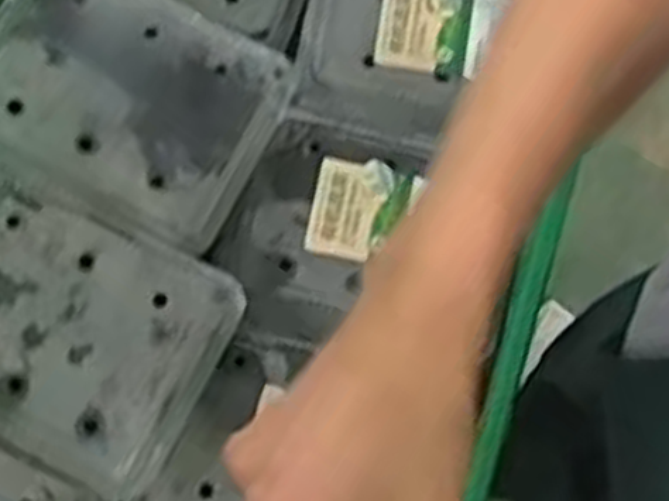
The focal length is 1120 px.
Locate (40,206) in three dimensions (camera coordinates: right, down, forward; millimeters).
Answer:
(-157, -24, 595)

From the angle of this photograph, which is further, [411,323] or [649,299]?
[649,299]

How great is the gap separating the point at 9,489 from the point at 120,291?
11.4 centimetres

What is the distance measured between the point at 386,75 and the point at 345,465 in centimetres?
37.4

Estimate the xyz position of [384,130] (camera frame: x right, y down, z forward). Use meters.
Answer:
(0.030, -0.072, 0.663)

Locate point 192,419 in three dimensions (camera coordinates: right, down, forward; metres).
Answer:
(-0.078, 0.093, 0.625)

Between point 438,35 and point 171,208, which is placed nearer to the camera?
point 171,208

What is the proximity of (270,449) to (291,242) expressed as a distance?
0.318 m

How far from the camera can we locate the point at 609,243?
1.386 metres

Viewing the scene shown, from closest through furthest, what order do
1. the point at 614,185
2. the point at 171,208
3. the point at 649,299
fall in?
the point at 649,299 < the point at 171,208 < the point at 614,185

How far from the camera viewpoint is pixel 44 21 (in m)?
0.625

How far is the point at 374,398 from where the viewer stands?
0.336 m

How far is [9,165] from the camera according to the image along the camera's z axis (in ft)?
2.010

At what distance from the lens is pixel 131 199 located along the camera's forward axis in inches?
23.92

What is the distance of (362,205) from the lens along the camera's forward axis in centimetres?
65.1

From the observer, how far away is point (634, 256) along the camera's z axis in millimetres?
1384

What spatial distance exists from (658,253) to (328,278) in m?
0.846

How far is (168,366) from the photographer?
58.5 centimetres

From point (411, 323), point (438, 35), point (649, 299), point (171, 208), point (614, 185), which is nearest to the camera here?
point (411, 323)

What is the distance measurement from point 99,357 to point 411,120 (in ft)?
0.748

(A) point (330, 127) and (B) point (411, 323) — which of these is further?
(A) point (330, 127)

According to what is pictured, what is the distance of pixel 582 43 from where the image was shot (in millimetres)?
360

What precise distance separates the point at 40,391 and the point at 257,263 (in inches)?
5.80
